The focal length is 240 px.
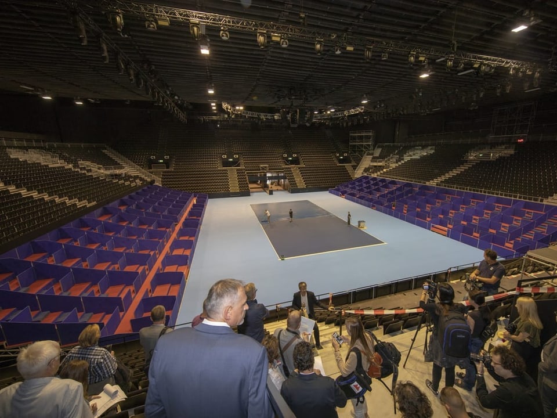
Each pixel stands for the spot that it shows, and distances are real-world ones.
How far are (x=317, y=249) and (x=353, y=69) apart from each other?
25.5 ft

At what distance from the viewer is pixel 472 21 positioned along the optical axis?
6.67m

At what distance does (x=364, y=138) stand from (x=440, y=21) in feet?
79.7

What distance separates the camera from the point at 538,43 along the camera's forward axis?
7.90m

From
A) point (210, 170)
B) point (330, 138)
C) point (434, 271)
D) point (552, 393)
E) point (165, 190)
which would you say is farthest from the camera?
point (330, 138)

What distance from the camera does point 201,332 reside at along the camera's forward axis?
1331 mm

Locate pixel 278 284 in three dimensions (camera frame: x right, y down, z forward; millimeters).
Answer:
(9, 2428, 7785)

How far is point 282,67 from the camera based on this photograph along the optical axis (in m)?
9.96

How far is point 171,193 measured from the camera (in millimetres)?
18234

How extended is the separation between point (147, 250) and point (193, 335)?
9193 millimetres

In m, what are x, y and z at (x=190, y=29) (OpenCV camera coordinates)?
(-2.27, -4.64, 6.27)

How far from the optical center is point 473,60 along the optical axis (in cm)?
857

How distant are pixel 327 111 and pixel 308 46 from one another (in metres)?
14.4

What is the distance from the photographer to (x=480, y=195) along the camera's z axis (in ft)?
48.1

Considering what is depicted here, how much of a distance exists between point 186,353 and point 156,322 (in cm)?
264

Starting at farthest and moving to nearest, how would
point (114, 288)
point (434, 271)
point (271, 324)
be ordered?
point (434, 271) > point (114, 288) > point (271, 324)

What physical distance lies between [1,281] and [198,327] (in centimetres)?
813

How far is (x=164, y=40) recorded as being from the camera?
25.1 ft

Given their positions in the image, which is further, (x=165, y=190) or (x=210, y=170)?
(x=210, y=170)

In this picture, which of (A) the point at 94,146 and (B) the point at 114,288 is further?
(A) the point at 94,146

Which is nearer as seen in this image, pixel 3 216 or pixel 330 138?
pixel 3 216

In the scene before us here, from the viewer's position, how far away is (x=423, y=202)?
16.0m

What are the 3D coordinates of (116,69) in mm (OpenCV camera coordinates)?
(-6689, -5732, 10016)
